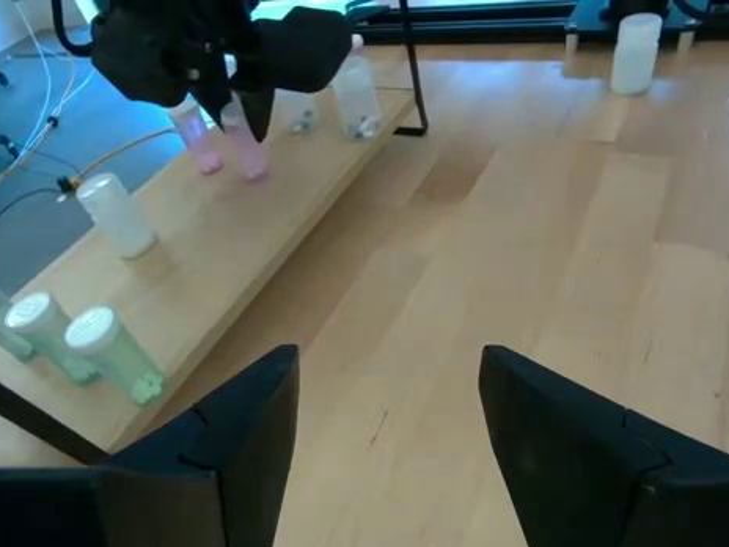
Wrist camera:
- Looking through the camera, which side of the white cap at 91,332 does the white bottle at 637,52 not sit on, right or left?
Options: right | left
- left
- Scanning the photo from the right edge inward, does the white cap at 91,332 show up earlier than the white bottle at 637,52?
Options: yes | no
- no
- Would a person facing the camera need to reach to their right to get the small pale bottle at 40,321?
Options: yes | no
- yes
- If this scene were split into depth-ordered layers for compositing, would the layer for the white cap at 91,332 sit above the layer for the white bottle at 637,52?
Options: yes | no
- yes
